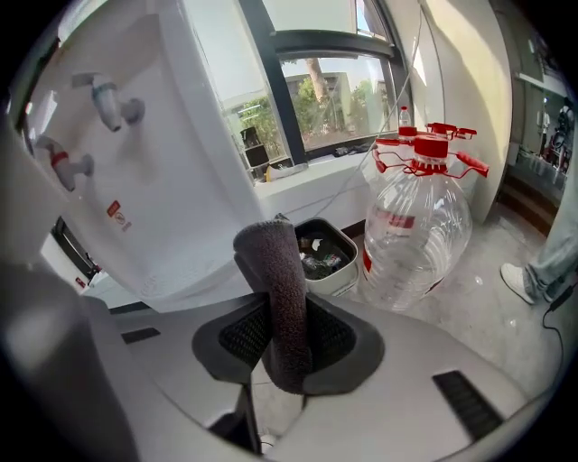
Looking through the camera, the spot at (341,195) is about 55.0cm away.
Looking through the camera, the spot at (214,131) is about 10.0cm away.
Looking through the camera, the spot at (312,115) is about 67.6cm away.
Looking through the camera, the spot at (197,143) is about 10.7cm away.
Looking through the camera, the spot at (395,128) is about 75.1cm away.
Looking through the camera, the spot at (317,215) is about 57.5cm away.
